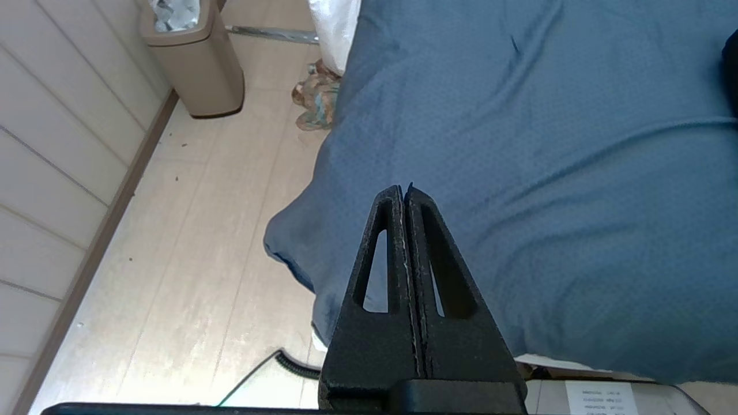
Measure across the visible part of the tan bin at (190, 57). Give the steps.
Physical size ≈ 22.7 cm
Edges: (161, 68), (231, 43)
Size in the image = √((231 - 161)² + (68 - 43)²) = 74 px
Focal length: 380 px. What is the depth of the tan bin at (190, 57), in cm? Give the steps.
Depth = focal length × physical size / size in the image = 380 × 22.7 / 74 = 116.6 cm
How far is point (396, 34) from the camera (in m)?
0.47
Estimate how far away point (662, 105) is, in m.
0.41
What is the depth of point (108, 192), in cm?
117.9
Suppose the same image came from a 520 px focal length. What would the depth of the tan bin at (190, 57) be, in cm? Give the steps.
Depth = focal length × physical size / size in the image = 520 × 22.7 / 74 = 159.5 cm
